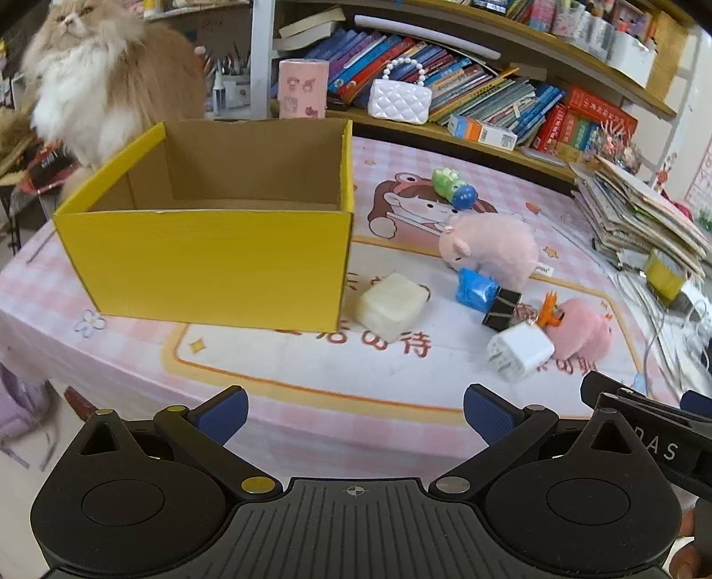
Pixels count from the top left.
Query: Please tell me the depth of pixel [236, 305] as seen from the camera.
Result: Approx. 26.0 centimeters
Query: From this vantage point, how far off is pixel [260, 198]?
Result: Approx. 41.9 centimeters
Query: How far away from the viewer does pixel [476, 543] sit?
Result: Approx. 4.3 centimeters
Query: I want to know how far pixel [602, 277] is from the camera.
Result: Approx. 42.1 centimeters
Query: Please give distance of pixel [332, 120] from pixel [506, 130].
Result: Approx. 48.9 centimeters
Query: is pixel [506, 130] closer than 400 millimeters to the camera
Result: No
